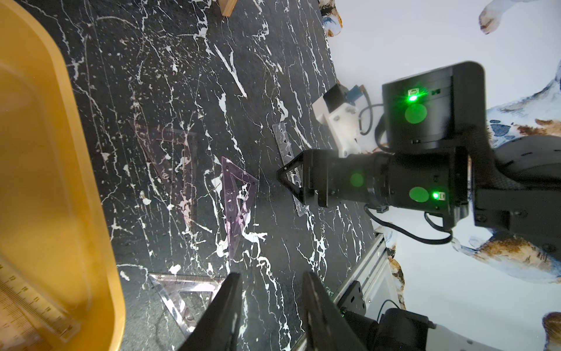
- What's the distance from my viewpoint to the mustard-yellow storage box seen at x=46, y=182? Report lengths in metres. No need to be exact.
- It's 0.15 m away.
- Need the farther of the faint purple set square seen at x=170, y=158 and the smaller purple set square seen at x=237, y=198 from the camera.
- The smaller purple set square is further.
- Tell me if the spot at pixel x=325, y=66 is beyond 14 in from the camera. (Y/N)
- Y
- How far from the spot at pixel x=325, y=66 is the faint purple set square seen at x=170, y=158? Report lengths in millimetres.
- Estimated: 446 mm.
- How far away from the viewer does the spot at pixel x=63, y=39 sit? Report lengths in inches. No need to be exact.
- About 7 in from the camera.
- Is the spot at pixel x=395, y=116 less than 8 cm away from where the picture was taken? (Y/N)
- N
